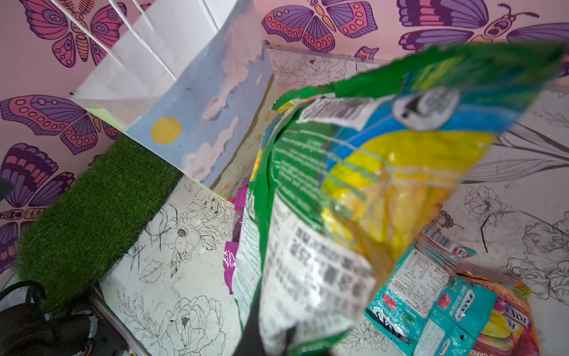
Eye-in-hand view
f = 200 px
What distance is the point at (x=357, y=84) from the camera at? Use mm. ~64 mm
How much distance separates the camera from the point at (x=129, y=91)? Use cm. ~26.8 cm
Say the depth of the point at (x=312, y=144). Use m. ~0.062 m
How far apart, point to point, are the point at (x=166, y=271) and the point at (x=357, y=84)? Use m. ~0.481 m
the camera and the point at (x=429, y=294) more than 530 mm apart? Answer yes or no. no
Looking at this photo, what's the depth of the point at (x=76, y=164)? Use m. ~0.554 m
